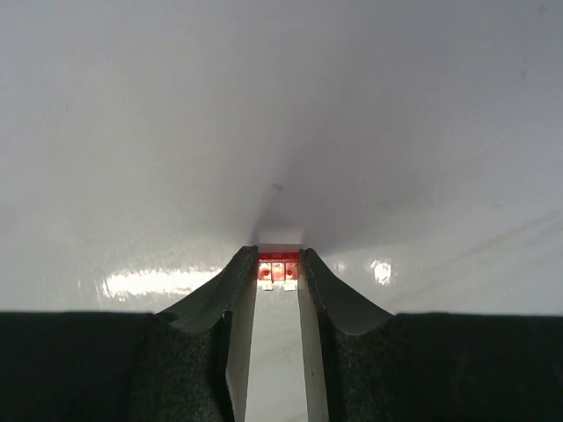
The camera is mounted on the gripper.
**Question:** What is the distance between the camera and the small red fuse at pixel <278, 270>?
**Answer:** 6.0 in

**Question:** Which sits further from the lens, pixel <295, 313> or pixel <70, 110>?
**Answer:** Pixel <295, 313>

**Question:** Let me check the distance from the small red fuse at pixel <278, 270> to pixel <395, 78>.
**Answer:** 3.5 in

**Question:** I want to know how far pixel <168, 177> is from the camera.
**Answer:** 5.4 in

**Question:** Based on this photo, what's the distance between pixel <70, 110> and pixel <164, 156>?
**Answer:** 1.5 in

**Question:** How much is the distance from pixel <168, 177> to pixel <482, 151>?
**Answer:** 4.8 in

